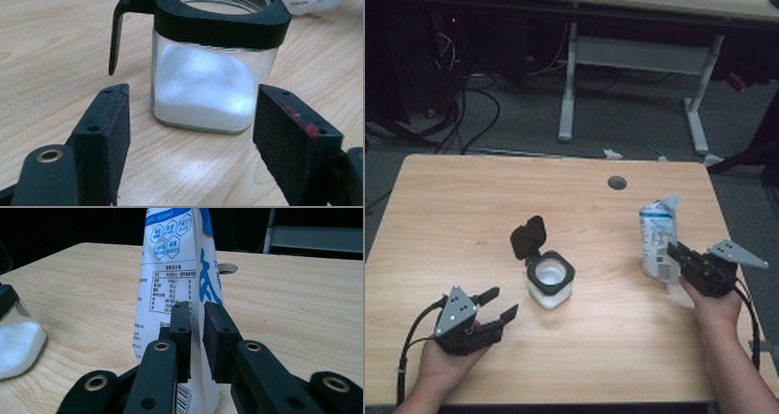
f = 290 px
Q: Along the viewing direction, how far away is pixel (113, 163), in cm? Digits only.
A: 7.9
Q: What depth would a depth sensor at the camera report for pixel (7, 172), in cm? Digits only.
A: 15.5
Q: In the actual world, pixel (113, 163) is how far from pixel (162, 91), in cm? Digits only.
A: 10.4
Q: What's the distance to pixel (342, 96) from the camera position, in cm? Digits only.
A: 24.2
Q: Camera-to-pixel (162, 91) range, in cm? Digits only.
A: 18.0
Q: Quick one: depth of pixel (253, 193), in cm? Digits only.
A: 16.3
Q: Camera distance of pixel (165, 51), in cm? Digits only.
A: 15.9
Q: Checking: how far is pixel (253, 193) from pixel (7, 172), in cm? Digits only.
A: 13.8
